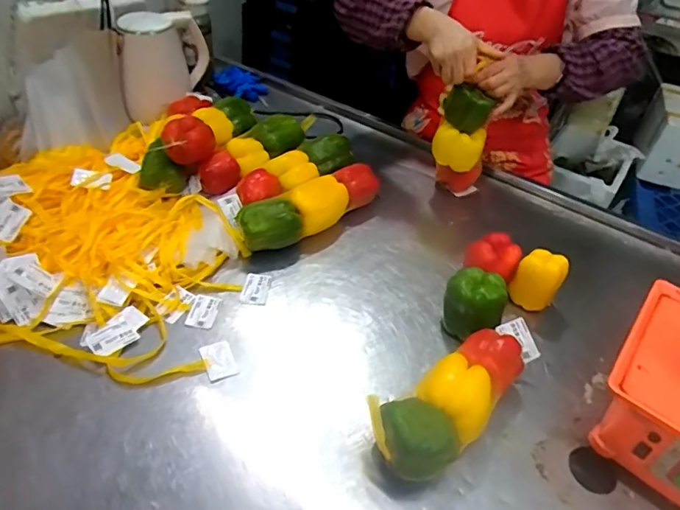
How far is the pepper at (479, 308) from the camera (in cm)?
74.4
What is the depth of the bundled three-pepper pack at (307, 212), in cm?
89.8
